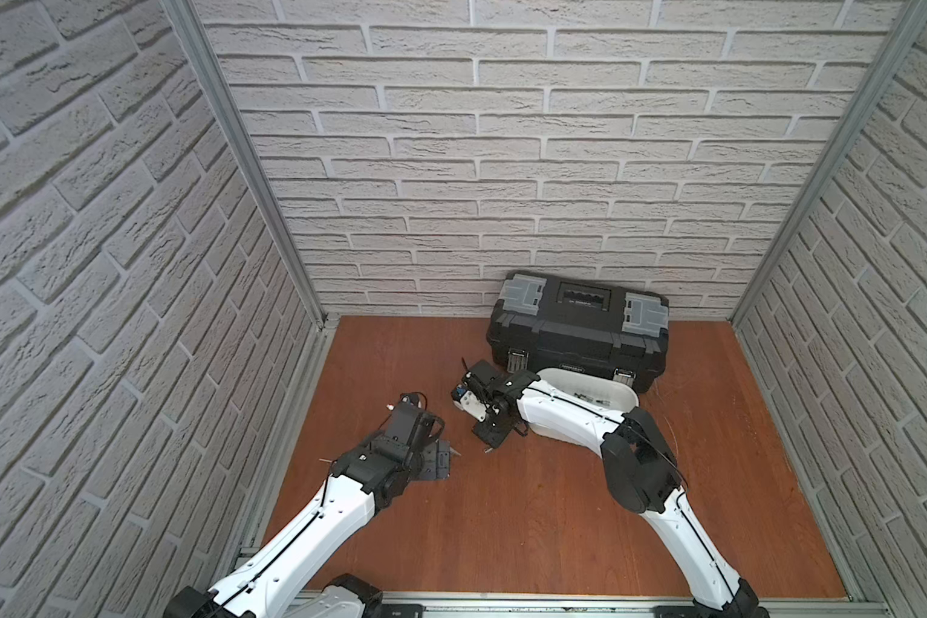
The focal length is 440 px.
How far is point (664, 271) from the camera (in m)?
1.142
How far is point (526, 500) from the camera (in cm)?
90.5
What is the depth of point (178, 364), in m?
0.727
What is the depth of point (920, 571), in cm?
71.5
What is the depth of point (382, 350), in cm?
115.4
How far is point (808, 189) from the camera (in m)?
0.942
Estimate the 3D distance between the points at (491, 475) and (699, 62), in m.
0.877
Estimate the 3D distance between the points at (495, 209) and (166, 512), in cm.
85.1
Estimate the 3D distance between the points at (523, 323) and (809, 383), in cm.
65.0
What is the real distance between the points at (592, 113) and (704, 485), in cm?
78.5
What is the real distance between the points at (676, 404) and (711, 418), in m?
0.082
